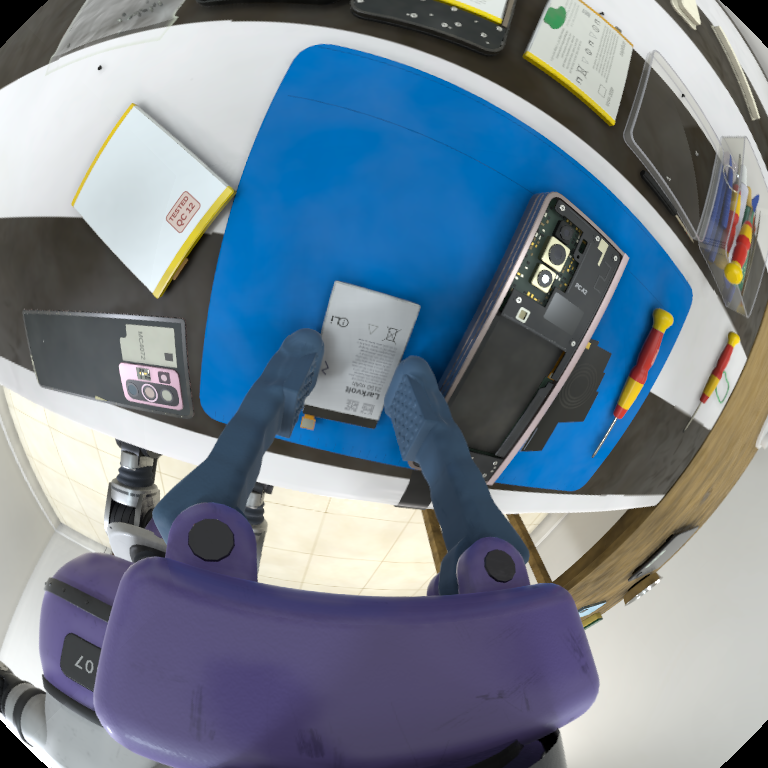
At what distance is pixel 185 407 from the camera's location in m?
0.149

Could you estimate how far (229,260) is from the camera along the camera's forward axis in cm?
11.6

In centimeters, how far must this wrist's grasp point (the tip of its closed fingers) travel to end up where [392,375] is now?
2.1

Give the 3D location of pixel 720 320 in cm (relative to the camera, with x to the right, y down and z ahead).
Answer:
(32.2, -6.1, 16.1)

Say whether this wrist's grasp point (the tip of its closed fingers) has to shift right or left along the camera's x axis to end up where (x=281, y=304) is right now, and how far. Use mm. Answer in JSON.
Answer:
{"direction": "left", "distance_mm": 33}

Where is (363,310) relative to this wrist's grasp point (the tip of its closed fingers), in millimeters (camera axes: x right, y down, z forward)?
(3, -27, -4)

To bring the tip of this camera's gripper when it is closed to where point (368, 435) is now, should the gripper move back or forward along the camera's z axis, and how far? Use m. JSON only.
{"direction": "forward", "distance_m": 0.033}

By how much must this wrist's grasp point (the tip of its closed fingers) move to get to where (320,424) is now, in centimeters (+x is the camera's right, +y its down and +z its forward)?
(-2.2, 2.7, 2.6)

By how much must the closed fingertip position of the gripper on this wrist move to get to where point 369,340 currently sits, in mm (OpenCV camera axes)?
(6, -15, 3)

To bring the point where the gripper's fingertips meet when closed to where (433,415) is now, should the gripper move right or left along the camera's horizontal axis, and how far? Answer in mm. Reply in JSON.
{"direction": "right", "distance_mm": 30}

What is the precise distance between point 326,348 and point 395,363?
33mm

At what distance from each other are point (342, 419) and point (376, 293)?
0.218 ft

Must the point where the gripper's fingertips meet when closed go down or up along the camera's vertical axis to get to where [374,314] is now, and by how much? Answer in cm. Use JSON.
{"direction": "up", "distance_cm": 2.5}

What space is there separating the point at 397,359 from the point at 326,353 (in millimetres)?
33

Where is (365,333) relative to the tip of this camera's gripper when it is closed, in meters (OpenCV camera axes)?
(0.004, -0.018, 0.001)

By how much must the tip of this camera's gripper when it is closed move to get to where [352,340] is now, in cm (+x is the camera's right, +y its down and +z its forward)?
(-0.2, -1.5, 0.2)

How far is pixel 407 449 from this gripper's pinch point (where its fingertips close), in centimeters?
4.3

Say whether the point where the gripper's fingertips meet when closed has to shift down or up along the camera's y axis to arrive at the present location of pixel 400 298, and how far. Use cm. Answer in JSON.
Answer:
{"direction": "up", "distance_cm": 3.3}

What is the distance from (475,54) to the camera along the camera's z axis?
0.258 feet

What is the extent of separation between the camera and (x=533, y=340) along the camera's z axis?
0.456 feet
